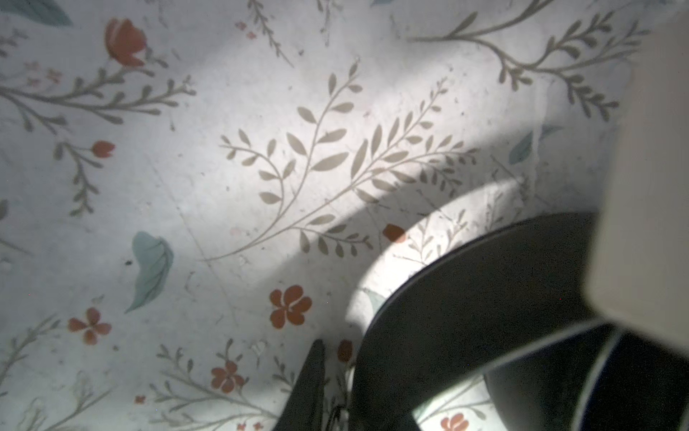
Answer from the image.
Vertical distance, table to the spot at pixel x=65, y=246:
0 cm
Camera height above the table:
9 cm
